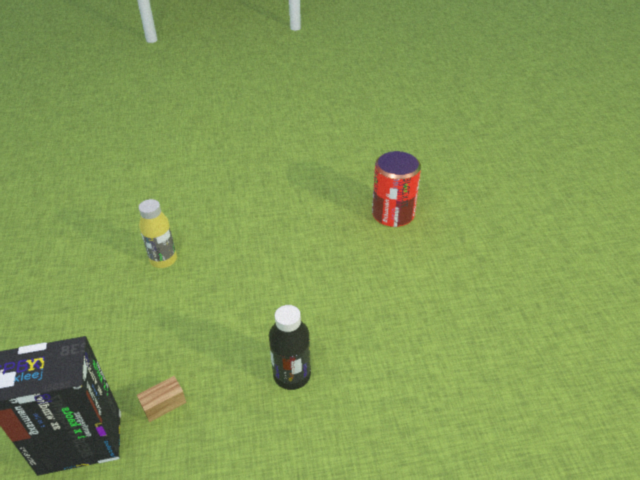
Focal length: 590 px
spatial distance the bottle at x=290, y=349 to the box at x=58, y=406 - 26.0 cm
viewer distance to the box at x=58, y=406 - 61.4 cm
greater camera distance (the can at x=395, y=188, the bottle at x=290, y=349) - the can
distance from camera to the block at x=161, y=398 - 73.6 cm
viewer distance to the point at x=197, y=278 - 92.3 cm
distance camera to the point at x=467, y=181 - 109.5 cm
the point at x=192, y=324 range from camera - 85.6 cm
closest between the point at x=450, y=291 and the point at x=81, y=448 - the point at x=81, y=448
